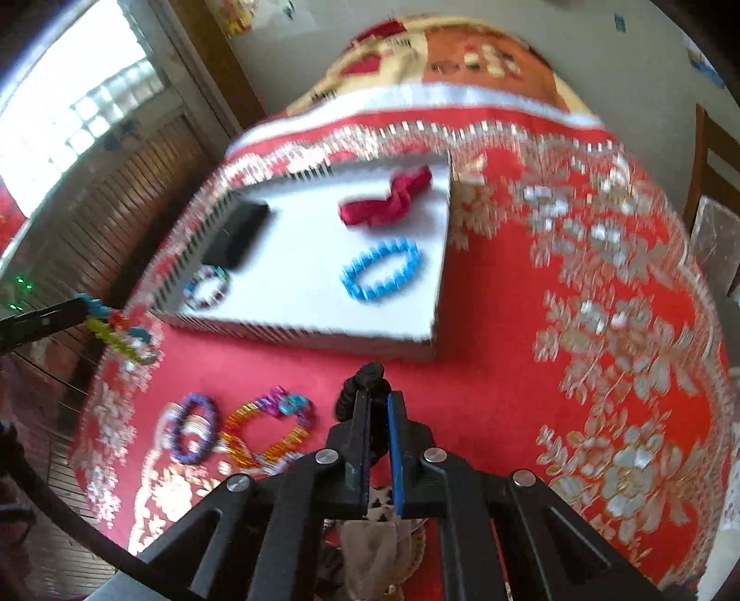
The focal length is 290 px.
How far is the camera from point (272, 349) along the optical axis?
0.235 m

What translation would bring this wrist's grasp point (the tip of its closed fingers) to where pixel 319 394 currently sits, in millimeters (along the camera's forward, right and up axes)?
(74, -40, -12)

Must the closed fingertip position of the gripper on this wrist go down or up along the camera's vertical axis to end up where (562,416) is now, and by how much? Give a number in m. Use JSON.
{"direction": "down", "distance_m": 0.021}

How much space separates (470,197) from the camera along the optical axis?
0.269m

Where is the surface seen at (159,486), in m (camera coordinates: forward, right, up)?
(0.196, -0.217, -0.161)

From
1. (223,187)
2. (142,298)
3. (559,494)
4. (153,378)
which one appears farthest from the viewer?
(223,187)

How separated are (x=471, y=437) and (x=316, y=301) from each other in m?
0.167

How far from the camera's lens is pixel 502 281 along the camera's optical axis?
0.210 m

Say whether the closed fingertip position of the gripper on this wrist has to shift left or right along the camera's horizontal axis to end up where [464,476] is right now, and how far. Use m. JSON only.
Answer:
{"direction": "right", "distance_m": 0.024}

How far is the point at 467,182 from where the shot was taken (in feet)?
0.928

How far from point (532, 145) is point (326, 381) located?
36.5 cm

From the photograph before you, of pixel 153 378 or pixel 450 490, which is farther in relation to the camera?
pixel 153 378

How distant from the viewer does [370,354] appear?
0.663 ft

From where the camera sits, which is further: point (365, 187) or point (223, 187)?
point (223, 187)

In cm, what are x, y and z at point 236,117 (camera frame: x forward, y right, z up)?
(61.3, -40.9, 63.6)

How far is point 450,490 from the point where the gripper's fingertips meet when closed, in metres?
0.069

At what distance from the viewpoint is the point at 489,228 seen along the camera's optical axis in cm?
24.1

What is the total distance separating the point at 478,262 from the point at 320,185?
9.37 inches

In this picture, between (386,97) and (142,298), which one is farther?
(142,298)

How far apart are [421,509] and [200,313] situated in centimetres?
31.5

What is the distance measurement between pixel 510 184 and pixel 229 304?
0.339 meters

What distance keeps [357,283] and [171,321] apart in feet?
0.759

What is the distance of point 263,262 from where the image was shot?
29.8cm

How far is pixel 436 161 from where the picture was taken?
27.3 cm

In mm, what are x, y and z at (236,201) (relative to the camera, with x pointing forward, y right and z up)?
(382, -215, 200)

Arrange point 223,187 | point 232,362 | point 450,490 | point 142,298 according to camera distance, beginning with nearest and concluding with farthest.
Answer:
1. point 450,490
2. point 232,362
3. point 142,298
4. point 223,187

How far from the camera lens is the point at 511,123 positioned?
0.900 ft
